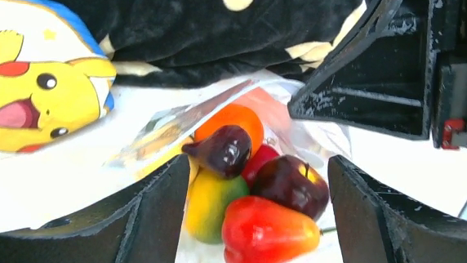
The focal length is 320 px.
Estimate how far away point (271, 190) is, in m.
0.297
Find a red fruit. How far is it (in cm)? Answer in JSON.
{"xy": [261, 234], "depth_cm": 24.3}
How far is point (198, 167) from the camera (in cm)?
30.6
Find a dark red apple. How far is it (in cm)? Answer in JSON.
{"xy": [292, 184], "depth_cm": 29.7}
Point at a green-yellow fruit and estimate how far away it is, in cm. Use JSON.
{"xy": [207, 205], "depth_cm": 29.2}
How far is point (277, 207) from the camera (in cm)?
26.6
